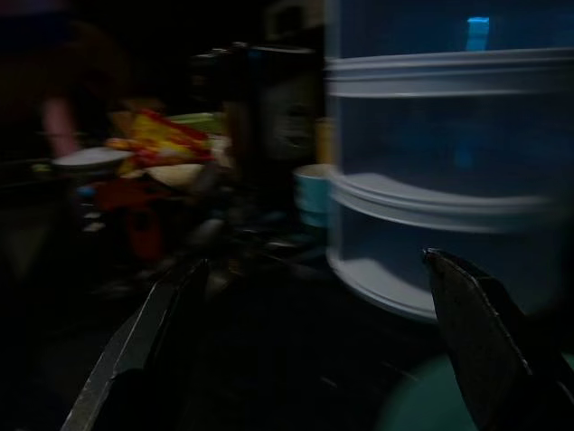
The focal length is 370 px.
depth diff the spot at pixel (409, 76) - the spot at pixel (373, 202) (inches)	-2.4
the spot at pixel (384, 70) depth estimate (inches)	11.7
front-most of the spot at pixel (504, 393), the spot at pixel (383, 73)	spot at pixel (504, 393)
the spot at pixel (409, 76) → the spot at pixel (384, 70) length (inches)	0.9
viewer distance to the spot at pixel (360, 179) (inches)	14.5
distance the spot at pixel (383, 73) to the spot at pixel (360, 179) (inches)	4.2
